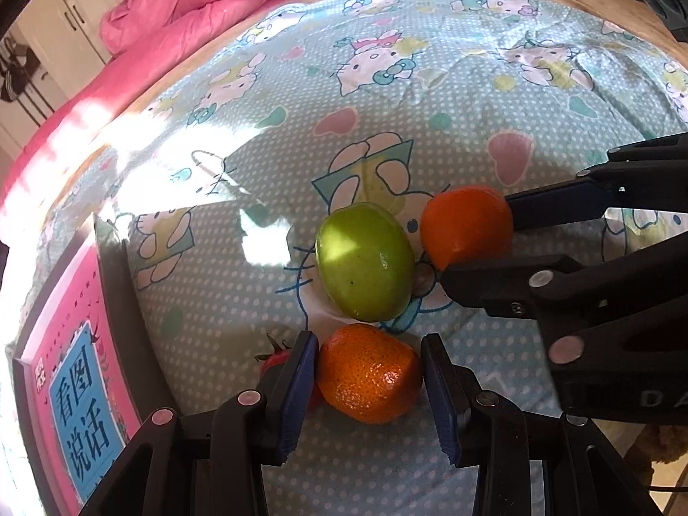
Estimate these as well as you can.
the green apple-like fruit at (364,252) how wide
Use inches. 1.5 in or so.
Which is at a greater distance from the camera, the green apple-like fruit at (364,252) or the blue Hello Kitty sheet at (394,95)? The blue Hello Kitty sheet is the more distant one.
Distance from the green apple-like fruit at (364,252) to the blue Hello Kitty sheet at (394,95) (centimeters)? ~14.3 cm
